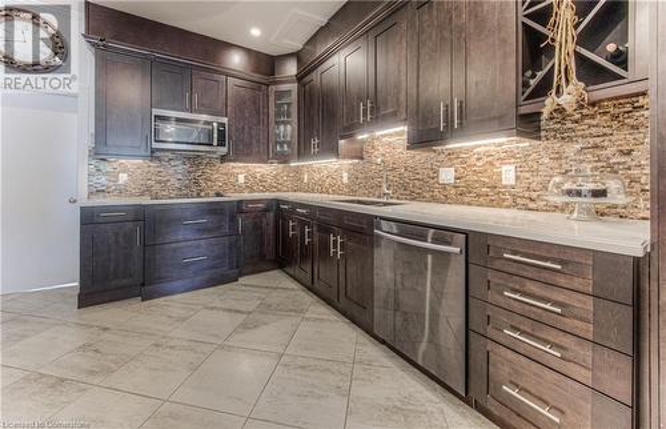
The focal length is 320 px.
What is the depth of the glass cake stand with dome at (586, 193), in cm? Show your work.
Edge pixels: (544, 195), (627, 195)
True size ≈ 37.7 cm
Size in the image = 627 − 544 = 83 px
Distance = focal length × true size ÷ size in the image = 320 × 37.7 ÷ 83 = 145.3 cm
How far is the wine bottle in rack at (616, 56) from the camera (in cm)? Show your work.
Edge pixels: (606, 44), (626, 69)
True size ≈ 13.7 cm
Size in the image = √((626 − 606)² + (69 − 44)²) = 32 px
Distance = focal length × true size ÷ size in the image = 320 × 13.7 ÷ 32 = 137.0 cm
